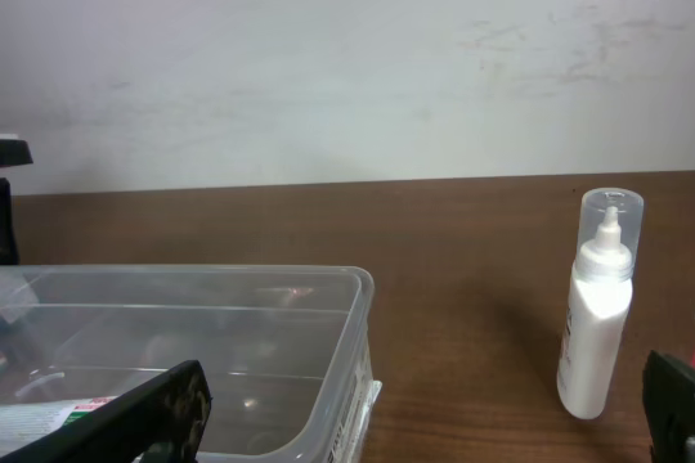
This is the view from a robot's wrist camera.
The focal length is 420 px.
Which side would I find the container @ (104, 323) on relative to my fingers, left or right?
Left.

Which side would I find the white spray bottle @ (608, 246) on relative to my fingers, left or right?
Right.

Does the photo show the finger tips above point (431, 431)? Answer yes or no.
Yes.

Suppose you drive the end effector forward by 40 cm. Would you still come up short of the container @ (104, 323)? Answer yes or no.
No.

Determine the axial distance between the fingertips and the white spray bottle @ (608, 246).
0.125 m.

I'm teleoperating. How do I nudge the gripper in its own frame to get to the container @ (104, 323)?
0.239 m left / 0.130 m down / 0.191 m forward.

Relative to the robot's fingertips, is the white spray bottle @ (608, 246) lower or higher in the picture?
Higher.

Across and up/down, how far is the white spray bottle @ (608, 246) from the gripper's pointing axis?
0.104 m right / 0.028 m down.

